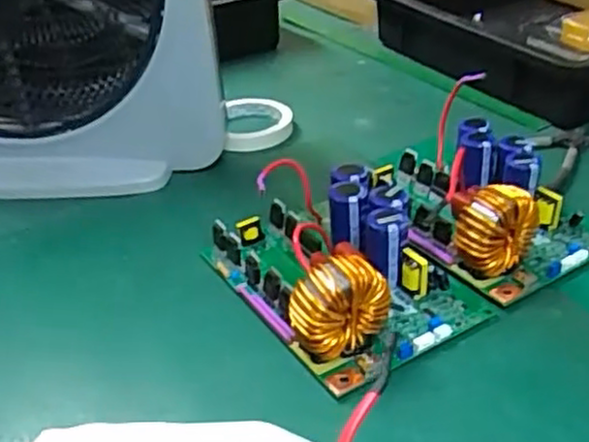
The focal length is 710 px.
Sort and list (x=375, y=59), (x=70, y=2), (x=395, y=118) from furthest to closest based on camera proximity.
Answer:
(x=375, y=59)
(x=395, y=118)
(x=70, y=2)

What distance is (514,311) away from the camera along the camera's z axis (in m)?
0.499

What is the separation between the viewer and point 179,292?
1.823ft

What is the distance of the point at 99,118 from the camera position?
67.3 cm

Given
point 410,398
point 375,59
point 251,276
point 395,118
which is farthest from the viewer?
point 375,59

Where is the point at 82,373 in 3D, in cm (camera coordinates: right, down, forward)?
(-14.7, 10.7, 50.3)

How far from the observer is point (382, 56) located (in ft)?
3.057

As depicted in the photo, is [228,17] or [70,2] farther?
[228,17]

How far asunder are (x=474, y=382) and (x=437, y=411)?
1.38 inches

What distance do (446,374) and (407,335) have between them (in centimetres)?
3.7

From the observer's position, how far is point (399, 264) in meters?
0.510

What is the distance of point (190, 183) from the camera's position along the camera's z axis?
0.701 metres

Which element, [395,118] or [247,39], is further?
[247,39]

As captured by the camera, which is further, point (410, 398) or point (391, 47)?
point (391, 47)

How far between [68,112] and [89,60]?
7.0 cm

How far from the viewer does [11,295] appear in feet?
1.852

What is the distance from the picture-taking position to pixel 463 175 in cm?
61.5

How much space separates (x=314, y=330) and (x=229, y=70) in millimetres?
578

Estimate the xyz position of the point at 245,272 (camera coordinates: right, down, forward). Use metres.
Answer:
(-0.037, 0.039, 0.541)

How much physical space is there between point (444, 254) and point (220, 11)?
51.7 centimetres

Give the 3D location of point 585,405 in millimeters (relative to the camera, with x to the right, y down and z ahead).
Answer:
(181, 114, 424)

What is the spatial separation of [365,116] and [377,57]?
0.177 m

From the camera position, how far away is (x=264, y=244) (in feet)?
1.907
